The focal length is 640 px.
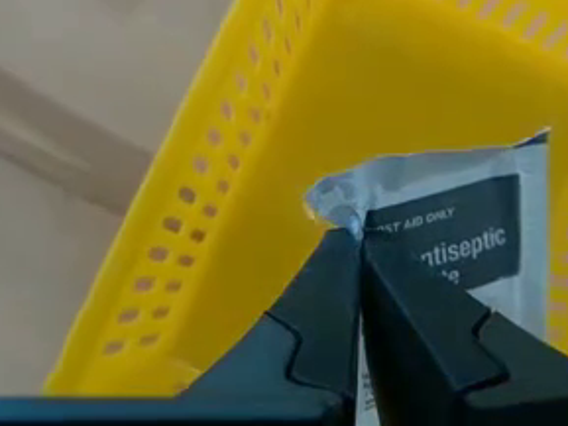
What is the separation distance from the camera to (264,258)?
18.0cm

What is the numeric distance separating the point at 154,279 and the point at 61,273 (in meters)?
0.048

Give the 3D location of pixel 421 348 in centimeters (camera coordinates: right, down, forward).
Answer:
(1.6, 1.5, 7.3)

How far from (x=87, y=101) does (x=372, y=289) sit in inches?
4.80

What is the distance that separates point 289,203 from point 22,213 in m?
0.074

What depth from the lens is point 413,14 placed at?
185 millimetres

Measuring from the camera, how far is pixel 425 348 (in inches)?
2.81

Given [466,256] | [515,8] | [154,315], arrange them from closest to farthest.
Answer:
[466,256], [154,315], [515,8]

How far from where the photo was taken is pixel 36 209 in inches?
7.09

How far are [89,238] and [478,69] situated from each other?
0.401ft

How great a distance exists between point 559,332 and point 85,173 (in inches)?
5.30

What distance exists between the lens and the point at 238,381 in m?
0.063

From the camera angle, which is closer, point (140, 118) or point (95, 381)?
point (95, 381)

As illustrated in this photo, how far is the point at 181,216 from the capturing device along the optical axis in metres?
0.143

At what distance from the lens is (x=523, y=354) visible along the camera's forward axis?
0.068 metres

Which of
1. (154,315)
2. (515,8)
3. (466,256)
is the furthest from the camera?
(515,8)

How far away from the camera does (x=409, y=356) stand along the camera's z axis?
0.078m

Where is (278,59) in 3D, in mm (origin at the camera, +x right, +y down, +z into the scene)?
(-1, -40, 165)

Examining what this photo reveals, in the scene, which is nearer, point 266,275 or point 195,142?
point 195,142

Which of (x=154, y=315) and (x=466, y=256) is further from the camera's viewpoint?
(x=154, y=315)

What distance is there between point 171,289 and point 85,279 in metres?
0.035

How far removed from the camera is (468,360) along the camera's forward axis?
0.066m

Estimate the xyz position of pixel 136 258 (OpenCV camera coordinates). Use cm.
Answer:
(-2.9, 0.9, 12.8)
